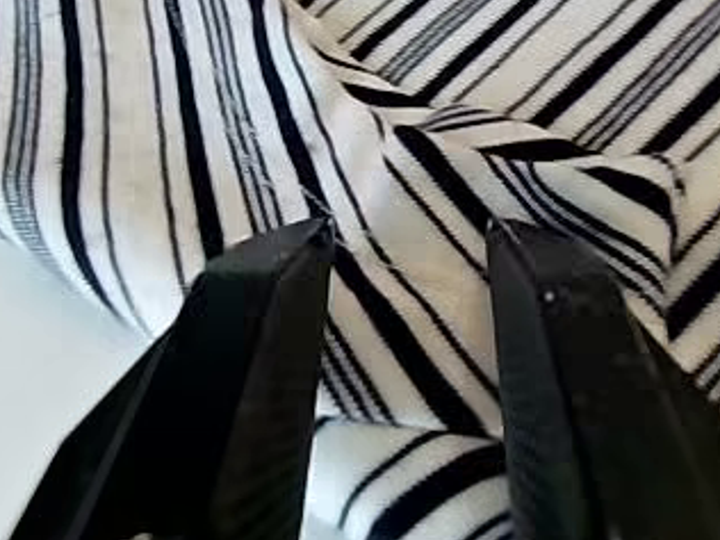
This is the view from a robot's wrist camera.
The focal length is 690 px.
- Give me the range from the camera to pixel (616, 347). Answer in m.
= 0.064
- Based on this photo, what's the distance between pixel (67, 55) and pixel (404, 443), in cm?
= 10.6
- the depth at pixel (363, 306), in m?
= 0.107
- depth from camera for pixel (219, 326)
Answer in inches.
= 2.8
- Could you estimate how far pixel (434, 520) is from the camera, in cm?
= 9.3
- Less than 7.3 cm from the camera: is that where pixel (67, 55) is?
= No
